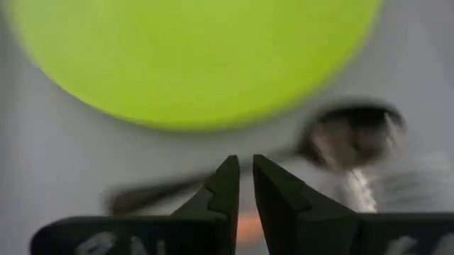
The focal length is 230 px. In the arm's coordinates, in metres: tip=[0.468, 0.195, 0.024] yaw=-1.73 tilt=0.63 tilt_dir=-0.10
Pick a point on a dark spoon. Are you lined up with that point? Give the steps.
Dark spoon: pixel (344, 123)
Going straight down, the gripper lands at: (247, 171)
Error right in the picture ≈ 0.060 m
Error up in the picture ≈ 0.029 m
Picture right, in the arm's axes = (cos(yaw), sin(yaw)) = (cos(-1.73), sin(-1.73)) = (-0.159, -0.987)
Picture up, in the arm's axes = (-sin(yaw), cos(yaw)) = (0.987, -0.159)
Move = error right × picture right + error up × picture up = 0.060 × (-0.159, -0.987) + 0.029 × (0.987, -0.159) = (0.019, -0.064) m
Target = tip + move = (0.468, 0.195) + (0.019, -0.064) = (0.487, 0.131) m
Distance to move = √(0.019² + (-0.064)²) = 0.067 m
Lined up (within 0.02 m)? 0.067 ≥ 0.02, so no
